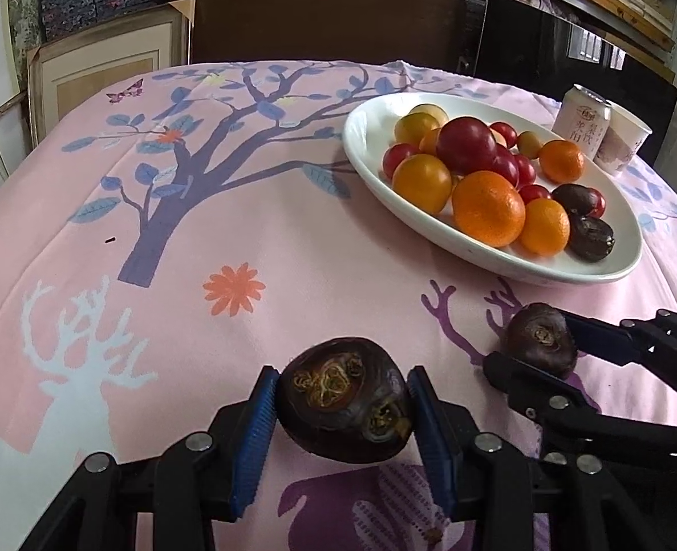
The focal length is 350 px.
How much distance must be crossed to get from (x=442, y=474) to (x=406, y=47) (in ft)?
3.677

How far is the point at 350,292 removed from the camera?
0.180 meters

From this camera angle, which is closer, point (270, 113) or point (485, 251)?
point (485, 251)

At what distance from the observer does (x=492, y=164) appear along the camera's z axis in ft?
0.653

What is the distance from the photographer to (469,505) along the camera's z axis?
0.194 feet

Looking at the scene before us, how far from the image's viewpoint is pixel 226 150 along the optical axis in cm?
26.5

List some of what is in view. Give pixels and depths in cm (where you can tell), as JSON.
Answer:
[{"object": "white oval plate", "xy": [462, 250], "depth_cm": 17.3}, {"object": "dark brown water chestnut", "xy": [345, 405]}, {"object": "cloth", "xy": [63, 233], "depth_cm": 19.0}]

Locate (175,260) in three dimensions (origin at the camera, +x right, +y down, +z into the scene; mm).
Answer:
(-93, -9, 186)

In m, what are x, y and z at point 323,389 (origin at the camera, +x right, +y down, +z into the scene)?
(-0.005, 0.035, 0.104)

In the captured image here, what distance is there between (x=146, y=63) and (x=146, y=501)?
1.134m

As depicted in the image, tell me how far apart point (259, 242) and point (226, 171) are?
0.278 ft

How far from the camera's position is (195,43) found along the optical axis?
2.704 ft

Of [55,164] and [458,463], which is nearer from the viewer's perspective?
[458,463]

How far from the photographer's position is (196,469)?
66 millimetres

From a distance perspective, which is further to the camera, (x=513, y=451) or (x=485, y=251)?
(x=485, y=251)

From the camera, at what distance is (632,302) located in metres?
0.195

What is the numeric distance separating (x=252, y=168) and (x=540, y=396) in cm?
23.4

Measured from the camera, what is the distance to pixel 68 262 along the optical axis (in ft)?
0.573
